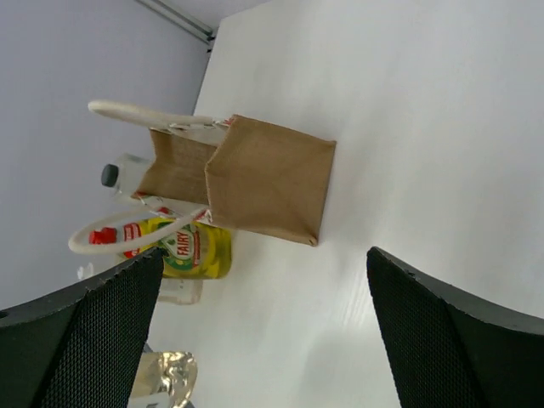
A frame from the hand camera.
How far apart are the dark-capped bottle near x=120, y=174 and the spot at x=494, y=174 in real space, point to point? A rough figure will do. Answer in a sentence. A string stretched from the dark-capped bottle near x=120, y=174 to the spot at x=494, y=174 would measure 0.48 m.
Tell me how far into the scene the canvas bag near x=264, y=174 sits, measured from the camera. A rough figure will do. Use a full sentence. The distance between the camera and the canvas bag near x=264, y=174 comes out to 0.38 m.
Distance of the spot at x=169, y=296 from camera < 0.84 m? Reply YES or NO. YES
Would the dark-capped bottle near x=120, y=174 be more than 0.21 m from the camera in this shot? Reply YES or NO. YES
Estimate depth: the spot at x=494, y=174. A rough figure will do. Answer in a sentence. In this image, the depth of the spot at x=494, y=174 is roughly 0.29 m.
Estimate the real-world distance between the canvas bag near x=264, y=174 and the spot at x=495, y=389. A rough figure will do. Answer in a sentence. Between the canvas bag near x=264, y=174 and the spot at x=495, y=389, the distance is 0.33 m.
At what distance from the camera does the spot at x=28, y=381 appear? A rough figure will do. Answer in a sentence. The image puts the spot at x=28, y=381 at a depth of 0.07 m.
